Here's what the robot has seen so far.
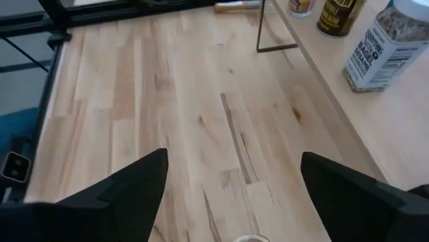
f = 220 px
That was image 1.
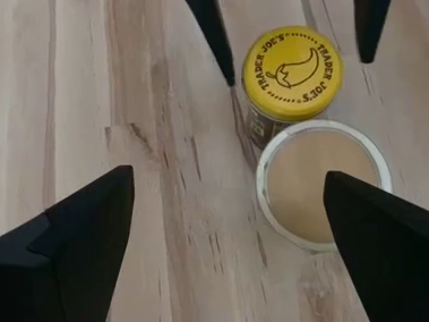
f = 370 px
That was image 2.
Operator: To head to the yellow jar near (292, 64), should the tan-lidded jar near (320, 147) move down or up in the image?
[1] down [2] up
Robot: 2
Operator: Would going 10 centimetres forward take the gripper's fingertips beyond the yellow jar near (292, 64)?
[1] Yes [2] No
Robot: 1
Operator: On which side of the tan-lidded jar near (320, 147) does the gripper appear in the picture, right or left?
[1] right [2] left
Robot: 2
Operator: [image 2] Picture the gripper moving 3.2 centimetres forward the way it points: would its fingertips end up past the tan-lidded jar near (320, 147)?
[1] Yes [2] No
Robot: 2
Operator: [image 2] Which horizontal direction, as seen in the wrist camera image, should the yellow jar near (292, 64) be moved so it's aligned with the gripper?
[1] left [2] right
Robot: 1
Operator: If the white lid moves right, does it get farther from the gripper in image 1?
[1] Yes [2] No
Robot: 1
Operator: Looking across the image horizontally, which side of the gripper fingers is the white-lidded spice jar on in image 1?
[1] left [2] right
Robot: 2
